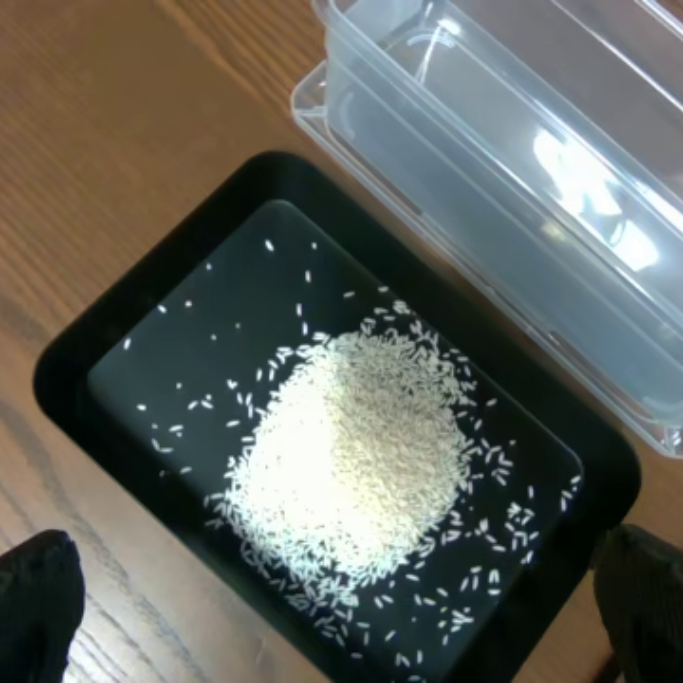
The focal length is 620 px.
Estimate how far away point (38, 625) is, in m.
0.087
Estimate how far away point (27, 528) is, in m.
0.314
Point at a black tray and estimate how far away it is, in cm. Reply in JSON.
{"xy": [277, 205], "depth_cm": 36.8}
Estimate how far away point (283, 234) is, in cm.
36.5
